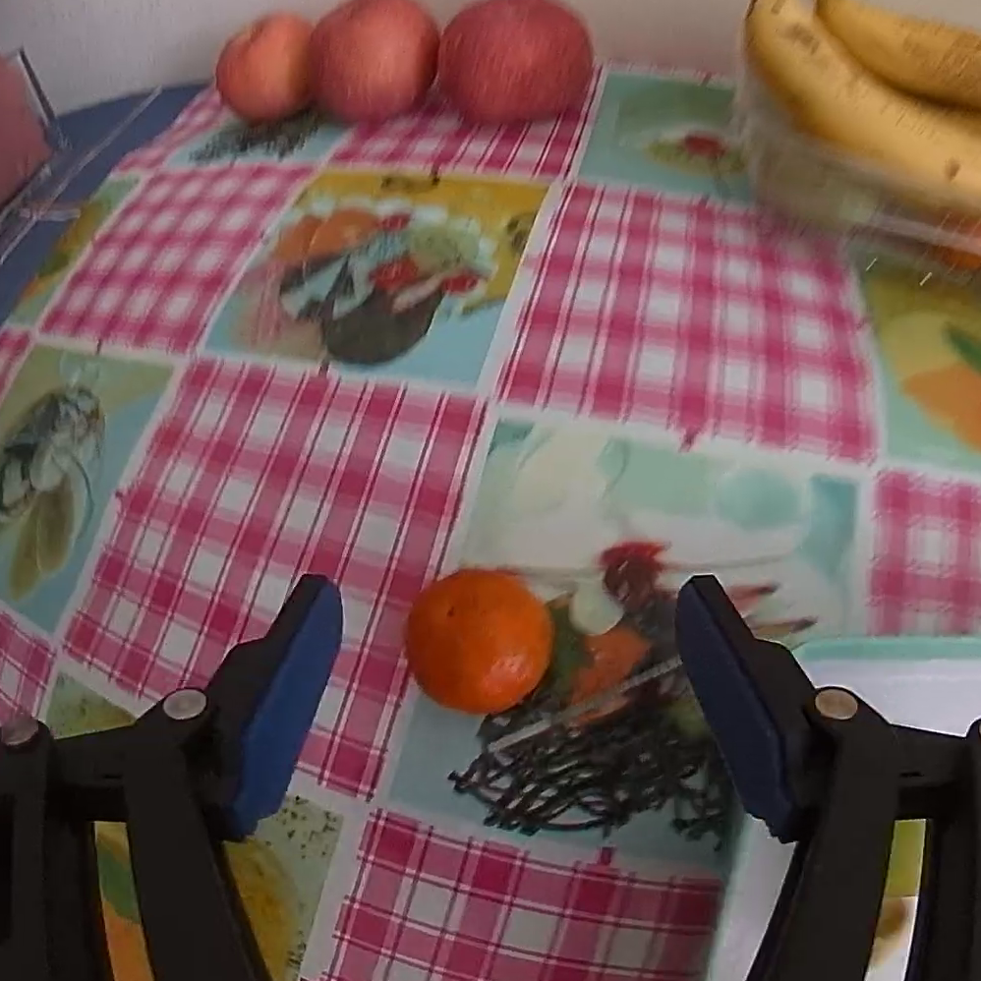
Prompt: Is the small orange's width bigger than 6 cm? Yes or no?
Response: No

